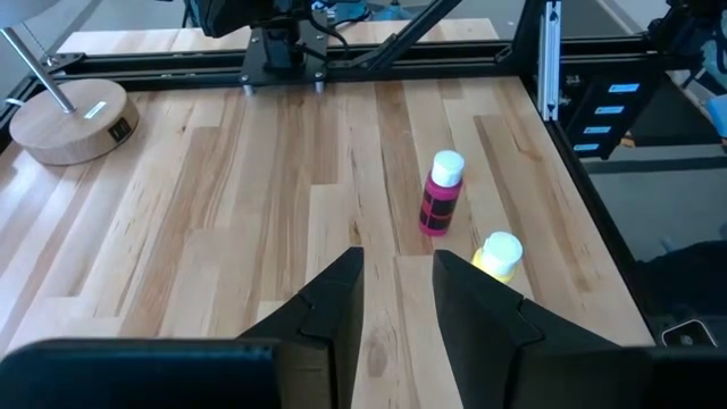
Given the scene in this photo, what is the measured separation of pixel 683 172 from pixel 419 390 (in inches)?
73.69

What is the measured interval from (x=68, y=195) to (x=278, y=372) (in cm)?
52.7

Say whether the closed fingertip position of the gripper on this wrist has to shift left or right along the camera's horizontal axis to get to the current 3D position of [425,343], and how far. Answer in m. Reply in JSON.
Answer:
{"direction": "right", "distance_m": 0.043}

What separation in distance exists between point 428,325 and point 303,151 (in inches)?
10.43

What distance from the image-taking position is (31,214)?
16.41 inches

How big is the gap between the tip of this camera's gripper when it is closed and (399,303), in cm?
25.1

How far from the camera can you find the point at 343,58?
1.855ft

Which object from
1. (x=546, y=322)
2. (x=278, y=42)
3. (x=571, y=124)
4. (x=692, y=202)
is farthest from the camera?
(x=692, y=202)

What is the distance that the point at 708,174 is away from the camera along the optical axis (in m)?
1.568

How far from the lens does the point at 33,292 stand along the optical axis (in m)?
0.359

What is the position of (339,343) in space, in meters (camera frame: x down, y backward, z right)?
(0.025, -0.067, -0.005)

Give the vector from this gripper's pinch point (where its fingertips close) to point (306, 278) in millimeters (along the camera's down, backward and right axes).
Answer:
(52, -257, -69)

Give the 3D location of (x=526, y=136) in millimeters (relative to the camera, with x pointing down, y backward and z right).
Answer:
(-93, -485, 213)

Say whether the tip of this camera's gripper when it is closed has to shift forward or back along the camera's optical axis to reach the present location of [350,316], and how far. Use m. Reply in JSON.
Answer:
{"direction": "back", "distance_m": 0.030}

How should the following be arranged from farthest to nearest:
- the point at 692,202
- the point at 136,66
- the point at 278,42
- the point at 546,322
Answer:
1. the point at 692,202
2. the point at 136,66
3. the point at 278,42
4. the point at 546,322

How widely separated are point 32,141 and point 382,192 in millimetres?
430

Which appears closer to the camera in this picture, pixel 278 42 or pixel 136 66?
pixel 278 42

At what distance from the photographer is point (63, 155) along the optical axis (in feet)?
1.474

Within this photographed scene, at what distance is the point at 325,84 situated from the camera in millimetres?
560

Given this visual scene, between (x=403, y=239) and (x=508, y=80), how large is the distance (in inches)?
13.20

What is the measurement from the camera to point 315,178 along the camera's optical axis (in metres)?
0.445

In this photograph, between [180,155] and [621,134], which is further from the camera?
[621,134]

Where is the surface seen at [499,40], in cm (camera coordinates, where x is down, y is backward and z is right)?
(-26.6, -58.2, 21.2)

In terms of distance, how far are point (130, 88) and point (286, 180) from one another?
31.7cm

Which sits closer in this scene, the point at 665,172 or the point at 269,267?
the point at 269,267

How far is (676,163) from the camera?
1614mm

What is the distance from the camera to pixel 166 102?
21.15 inches
